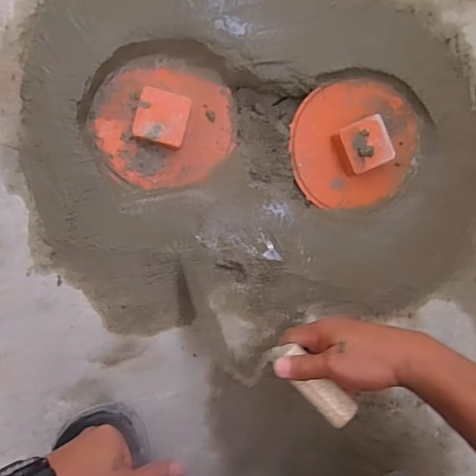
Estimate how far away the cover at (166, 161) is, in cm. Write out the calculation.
Opposite edges: (92, 128), (232, 128)
Real size ~ 16.2 cm
Apparent size = 232 - 92 = 140 px
Focal length ~ 450 px
Depth = focal length * real size / apparent size = 450 * 16.2 / 140 = 52.1 cm
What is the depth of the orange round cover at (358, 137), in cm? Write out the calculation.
Opposite edges: (353, 79), (353, 208)
Real size ~ 15.6 cm
Apparent size = 208 - 79 = 129 px
Depth = focal length * real size / apparent size = 450 * 15.6 / 129 = 54.4 cm
